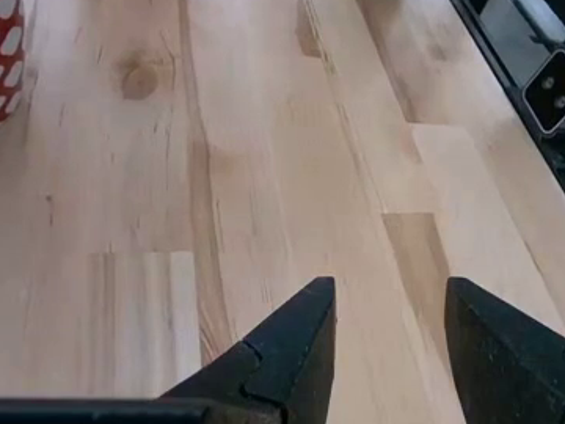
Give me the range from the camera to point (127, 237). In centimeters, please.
22.2
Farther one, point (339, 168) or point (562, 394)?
point (339, 168)
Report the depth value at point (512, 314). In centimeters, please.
8.0
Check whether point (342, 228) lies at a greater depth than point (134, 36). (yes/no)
no
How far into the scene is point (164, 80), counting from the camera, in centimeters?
28.6
